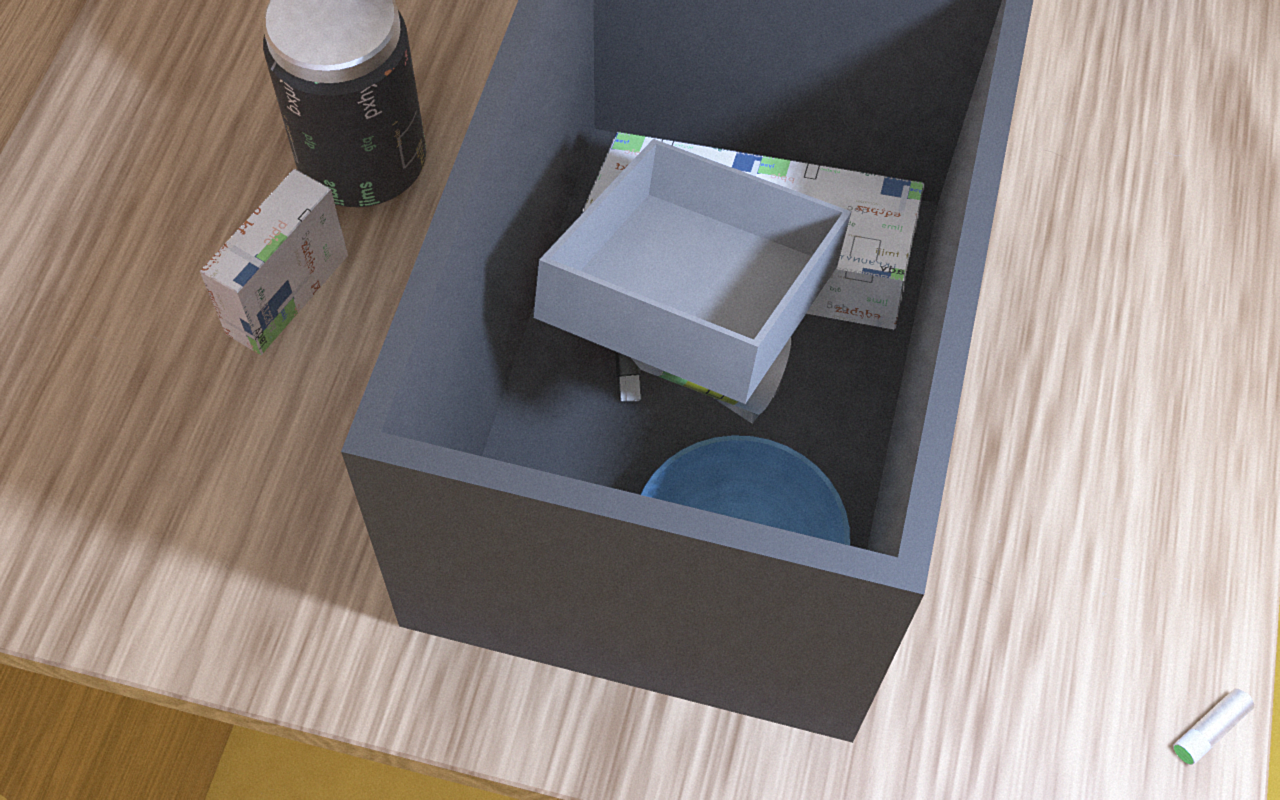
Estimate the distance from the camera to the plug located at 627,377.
about 94 cm
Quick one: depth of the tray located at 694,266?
about 85 cm
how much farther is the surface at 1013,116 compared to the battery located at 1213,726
about 22 cm
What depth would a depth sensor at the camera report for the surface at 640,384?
about 96 cm
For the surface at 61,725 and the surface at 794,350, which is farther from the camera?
the surface at 61,725
